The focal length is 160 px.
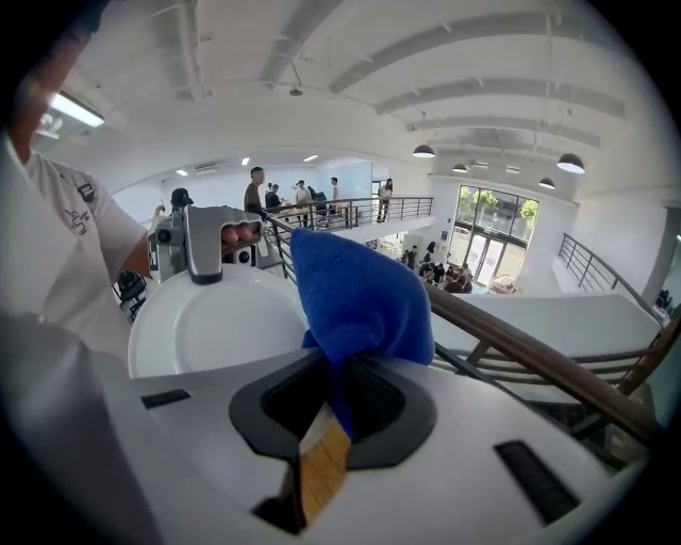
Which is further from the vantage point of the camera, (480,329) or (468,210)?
(468,210)

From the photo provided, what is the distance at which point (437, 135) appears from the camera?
4.145 m

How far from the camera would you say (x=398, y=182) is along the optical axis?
17.519 feet

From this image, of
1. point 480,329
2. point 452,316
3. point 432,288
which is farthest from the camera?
point 432,288

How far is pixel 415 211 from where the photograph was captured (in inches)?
256.60

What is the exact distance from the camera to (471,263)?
6241mm

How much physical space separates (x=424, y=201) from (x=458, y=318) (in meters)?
7.771

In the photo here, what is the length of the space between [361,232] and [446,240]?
4.807 m

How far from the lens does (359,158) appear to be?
4.168 meters

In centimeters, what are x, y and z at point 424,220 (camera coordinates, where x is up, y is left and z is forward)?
(226.3, -379.4, 662.0)

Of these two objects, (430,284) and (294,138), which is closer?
(430,284)

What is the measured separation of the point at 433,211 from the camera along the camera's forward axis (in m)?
6.904

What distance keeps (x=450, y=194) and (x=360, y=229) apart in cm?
503.7

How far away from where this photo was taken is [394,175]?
5069mm

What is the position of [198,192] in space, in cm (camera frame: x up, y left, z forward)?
(343.2, 617.8, 521.4)

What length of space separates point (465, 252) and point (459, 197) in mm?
2591

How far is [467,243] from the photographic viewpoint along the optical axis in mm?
6254

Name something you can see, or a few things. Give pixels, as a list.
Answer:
- blue cloth (358, 303)
- plate (217, 325)
